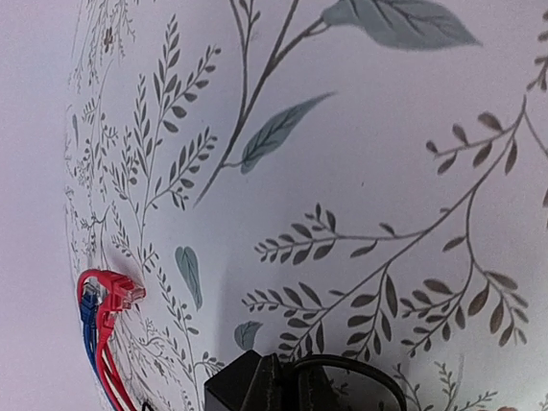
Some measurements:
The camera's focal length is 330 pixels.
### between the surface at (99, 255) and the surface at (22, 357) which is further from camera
the surface at (22, 357)

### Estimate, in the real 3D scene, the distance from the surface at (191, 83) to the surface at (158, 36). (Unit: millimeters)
about 35 mm

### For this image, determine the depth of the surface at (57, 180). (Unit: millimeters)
about 264 mm

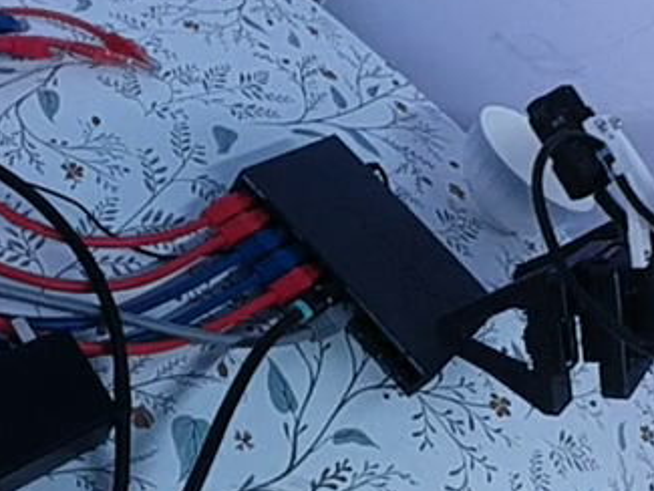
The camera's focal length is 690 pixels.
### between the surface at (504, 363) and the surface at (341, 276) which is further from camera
the surface at (341, 276)

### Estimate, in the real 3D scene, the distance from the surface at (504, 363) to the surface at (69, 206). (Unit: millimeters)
about 236 mm

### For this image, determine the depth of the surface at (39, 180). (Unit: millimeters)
about 347 mm

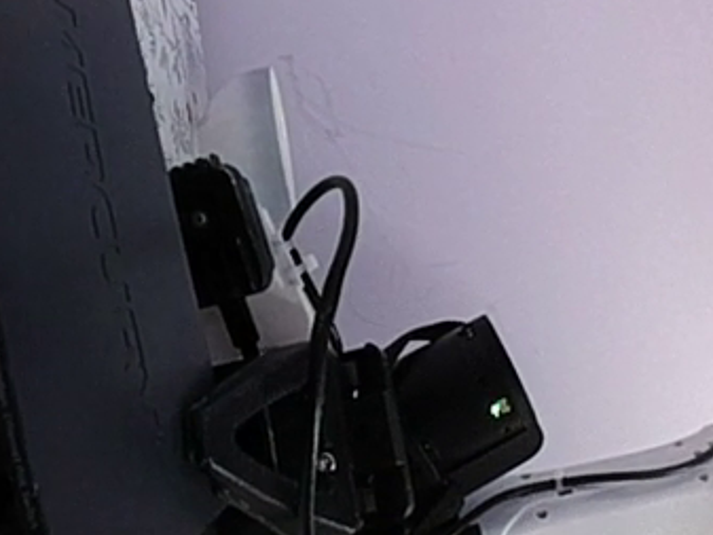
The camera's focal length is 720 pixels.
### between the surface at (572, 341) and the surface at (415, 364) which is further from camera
the surface at (572, 341)

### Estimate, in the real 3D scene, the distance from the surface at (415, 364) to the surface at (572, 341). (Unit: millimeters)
about 401 mm

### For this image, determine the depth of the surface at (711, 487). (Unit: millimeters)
about 345 mm

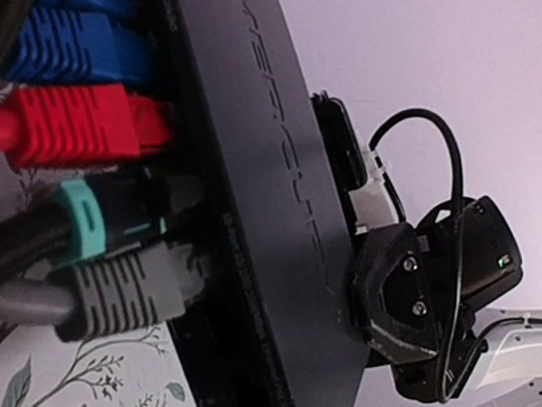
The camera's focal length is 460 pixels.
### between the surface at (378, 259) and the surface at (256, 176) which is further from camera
the surface at (378, 259)

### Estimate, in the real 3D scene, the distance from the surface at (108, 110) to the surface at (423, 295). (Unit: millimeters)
about 170 mm

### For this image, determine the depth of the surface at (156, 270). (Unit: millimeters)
about 72 mm

